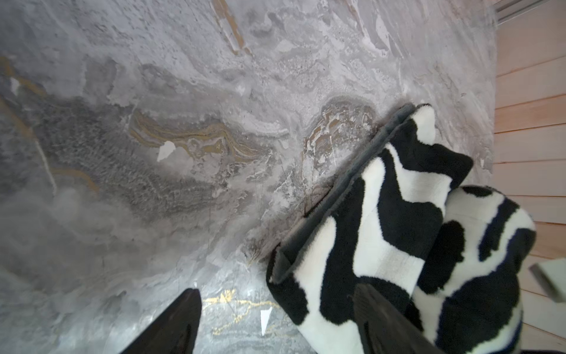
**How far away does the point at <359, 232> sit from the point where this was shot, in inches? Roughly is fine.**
7

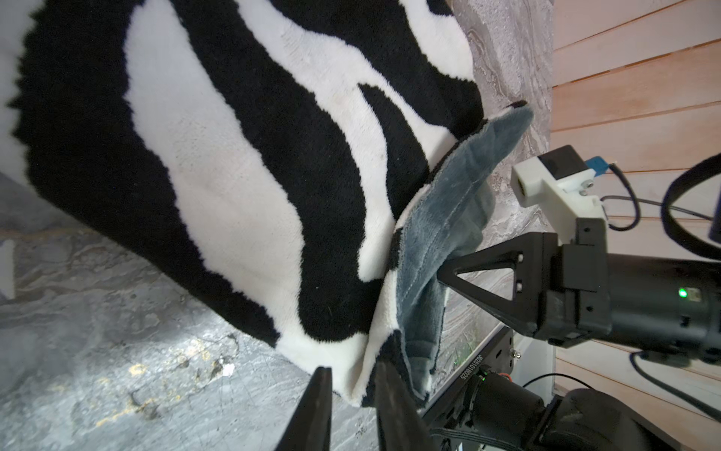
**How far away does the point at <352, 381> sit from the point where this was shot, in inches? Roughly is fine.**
7

